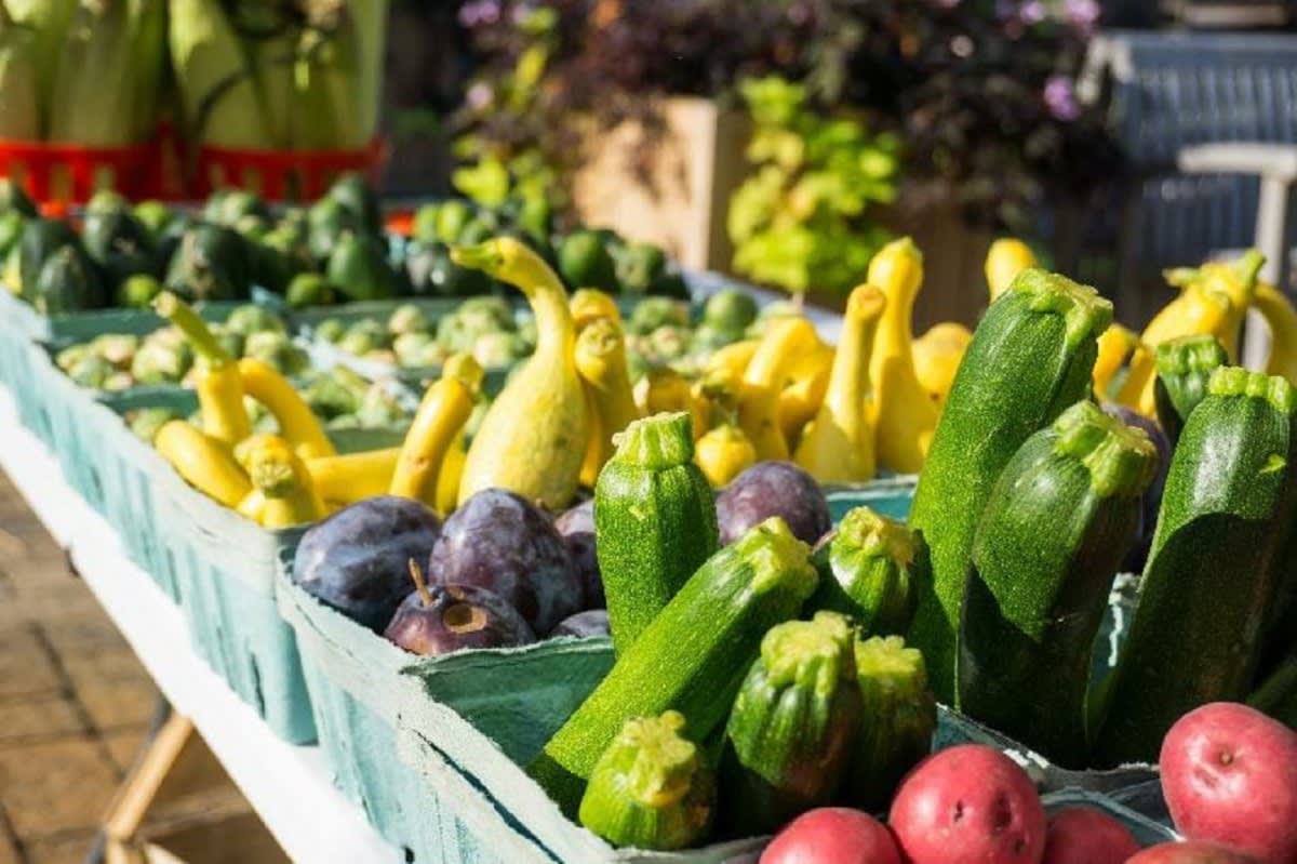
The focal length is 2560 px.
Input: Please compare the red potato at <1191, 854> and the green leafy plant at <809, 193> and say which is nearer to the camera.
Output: The red potato
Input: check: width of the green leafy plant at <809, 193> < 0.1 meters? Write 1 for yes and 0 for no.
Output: 0
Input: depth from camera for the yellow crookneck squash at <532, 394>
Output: 1.36 meters
